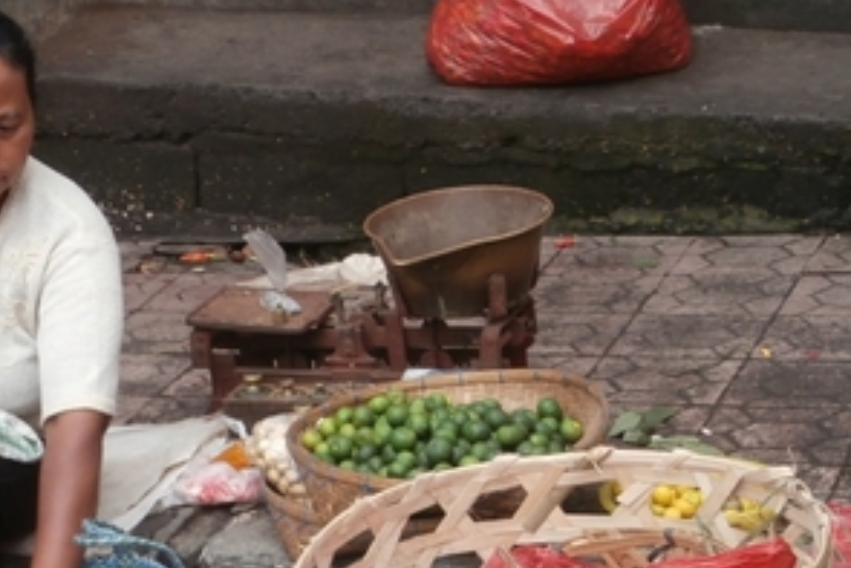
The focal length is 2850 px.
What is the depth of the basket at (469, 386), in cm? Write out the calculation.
Edge pixels: (297, 469), (596, 383)
True size ≈ 36.4 cm
Size in the image = √((596 - 297)² + (469 - 383)²) = 311 px
Distance = focal length · true size / size in the image = 2850 · 36.4 / 311 = 333.6 cm
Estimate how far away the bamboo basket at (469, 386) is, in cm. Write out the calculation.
Edge pixels: (297, 469), (596, 383)
True size ≈ 36.4 cm
Size in the image = √((596 - 297)² + (469 - 383)²) = 311 px
Distance = focal length · true size / size in the image = 2850 · 36.4 / 311 = 333.6 cm
